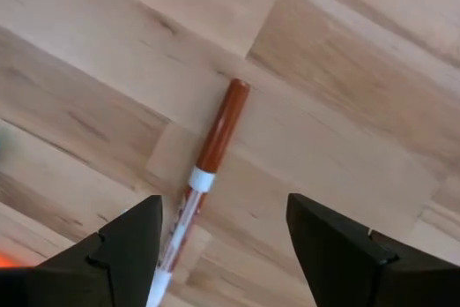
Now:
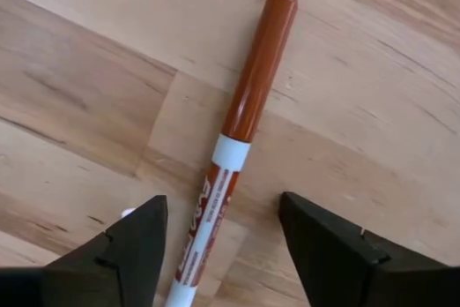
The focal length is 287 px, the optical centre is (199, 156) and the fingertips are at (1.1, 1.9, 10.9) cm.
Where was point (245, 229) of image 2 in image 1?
[209, 234]
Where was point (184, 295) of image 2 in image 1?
[162, 279]
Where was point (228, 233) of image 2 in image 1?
[197, 235]
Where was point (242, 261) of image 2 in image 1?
[207, 258]
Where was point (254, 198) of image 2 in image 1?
[217, 211]
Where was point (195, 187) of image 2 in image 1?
[175, 200]
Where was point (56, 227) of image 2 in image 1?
[74, 221]
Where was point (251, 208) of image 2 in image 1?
[215, 219]
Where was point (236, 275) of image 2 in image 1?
[202, 268]
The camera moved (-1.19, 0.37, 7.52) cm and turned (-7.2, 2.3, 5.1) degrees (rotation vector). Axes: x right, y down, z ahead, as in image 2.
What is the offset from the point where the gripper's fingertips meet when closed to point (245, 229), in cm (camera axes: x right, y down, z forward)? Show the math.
Match in image 1: (209, 234)
Lens distortion: small
Corrected for the turn = (209, 234) rotated by (7.2, -2.3, -5.1) degrees = (203, 196)
Disparity in x = 203 - 245 = -42 px
Pixels from centre = 203 - 199 = 4 px
Depth = (focal length * move right - pixels from centre * move ahead) / disparity = (287 * (-1.19) - 4 * 7.52) / (-42) = (-341.53 - 30.08) / (-42) = -371.61 / (-42) = 8.8 cm
Right of the camera = (x - centre x) * depth / focal length = (245 - 199) * 8.8 / 287 = 1.4 cm
Down from the camera = (y - centre y) * depth / focal length = (229 - 156) * 8.8 / 287 = 2.2 cm
Offset = (right, down, depth) - fingertips = (1.4, 2.2, 8.8) - (1.1, 1.9, 10.9) = (0.3, 0.3, -2.1) cm
Between the fingers? yes
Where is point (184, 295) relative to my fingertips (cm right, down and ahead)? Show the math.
Match in image 1: (162, 279)
Lens distortion: small
Corrected for the turn = (162, 279) rotated by (7.2, -2.3, -5.1) degrees = (161, 242)
Disparity in y = 242 - 295 = -53 px
Pixels from centre = 242 - 156 = 86 px
Depth = (focal length * move down - pixels from centre * move ahead) / disparity = (287 * 0.37 - 86 * 7.52) / (-53) = (106.19 - 646.72) / (-53) = -540.53 / (-53) = 10.2 cm
Right of the camera = (x - centre x) * depth / focal length = (184 - 199) * 10.2 / 287 = -0.5 cm
Down from the camera = (y - centre y) * depth / focal length = (295 - 156) * 10.2 / 287 = 4.9 cm
Offset = (right, down, depth) - fingertips = (-0.5, 4.9, 10.2) - (1.1, 1.9, 10.9) = (-1.6, 3.0, -0.7) cm
Between the fingers? no
